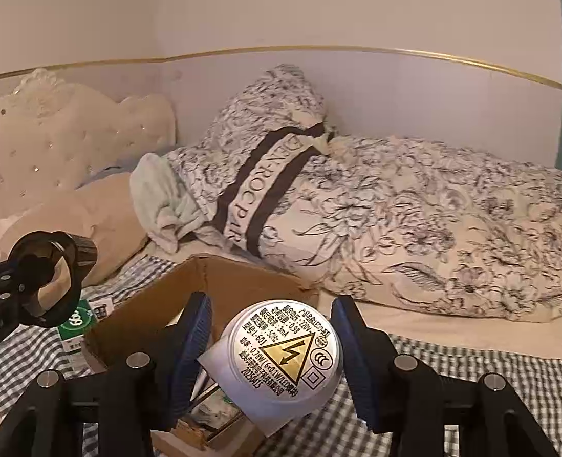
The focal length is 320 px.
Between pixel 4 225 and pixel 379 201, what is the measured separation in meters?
1.214

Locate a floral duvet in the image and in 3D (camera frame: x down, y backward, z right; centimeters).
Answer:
[451, 233], at (1.3, -60.3, 36.1)

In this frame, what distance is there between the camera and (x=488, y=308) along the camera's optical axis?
0.533m

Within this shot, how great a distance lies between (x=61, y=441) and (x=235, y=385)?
0.052m

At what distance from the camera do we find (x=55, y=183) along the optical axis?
1.128m

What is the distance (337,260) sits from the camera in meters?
0.621

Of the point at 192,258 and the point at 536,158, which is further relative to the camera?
the point at 536,158

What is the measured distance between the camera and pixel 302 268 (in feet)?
2.139

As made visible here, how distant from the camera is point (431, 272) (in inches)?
22.47

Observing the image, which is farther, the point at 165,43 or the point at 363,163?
the point at 165,43

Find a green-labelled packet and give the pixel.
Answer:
(78, 326)

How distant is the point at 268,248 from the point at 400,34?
1.034 metres

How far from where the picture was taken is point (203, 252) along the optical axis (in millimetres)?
832

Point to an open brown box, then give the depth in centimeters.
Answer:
[216, 285], 53.7 centimeters

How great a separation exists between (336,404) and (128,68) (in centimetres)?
179.5

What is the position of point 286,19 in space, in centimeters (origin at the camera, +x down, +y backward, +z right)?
(-95.6, -122.7, 3.4)

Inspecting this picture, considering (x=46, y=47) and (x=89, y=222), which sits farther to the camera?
(x=46, y=47)

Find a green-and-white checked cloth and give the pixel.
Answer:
(556,421)

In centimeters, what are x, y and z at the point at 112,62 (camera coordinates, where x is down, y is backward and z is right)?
(-88.0, -133.9, -89.4)

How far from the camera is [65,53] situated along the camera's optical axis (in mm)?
1088

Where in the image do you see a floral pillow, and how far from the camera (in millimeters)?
(266, 161), 707 millimeters

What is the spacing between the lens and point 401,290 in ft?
1.923
